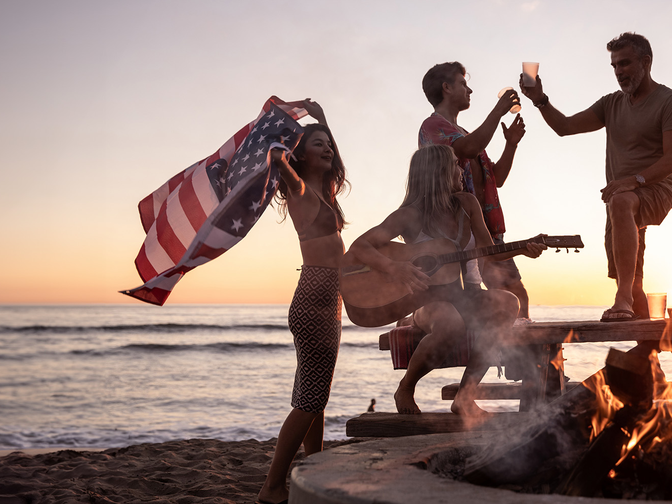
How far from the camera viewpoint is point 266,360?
819 inches

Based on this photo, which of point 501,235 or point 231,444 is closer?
point 501,235

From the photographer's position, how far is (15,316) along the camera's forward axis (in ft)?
149

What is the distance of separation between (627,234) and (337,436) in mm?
5627

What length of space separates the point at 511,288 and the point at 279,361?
16.6 metres

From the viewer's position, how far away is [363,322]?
12.0 ft

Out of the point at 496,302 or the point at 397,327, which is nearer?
the point at 496,302

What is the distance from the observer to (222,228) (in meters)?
3.32

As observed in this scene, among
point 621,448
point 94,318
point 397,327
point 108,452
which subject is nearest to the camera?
point 621,448

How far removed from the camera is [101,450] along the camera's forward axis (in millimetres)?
7408

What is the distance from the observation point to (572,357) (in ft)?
14.6

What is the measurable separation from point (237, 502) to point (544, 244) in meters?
2.88

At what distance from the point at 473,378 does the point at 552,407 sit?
134 cm

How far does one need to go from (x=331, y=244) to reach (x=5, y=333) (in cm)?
3387

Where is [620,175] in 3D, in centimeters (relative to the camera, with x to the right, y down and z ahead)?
(209, -56, 423)

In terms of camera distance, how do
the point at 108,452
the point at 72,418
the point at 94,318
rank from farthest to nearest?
the point at 94,318, the point at 72,418, the point at 108,452

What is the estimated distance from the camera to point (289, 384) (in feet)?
49.2

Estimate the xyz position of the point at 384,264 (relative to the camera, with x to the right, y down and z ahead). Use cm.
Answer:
(29, 7, 348)

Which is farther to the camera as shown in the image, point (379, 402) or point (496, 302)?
point (379, 402)

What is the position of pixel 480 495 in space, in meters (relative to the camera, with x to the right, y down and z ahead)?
(0.44, 0.74, 1.79)

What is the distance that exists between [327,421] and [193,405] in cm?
340

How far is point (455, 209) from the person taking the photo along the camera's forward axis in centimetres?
375

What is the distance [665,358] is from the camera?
11.2m
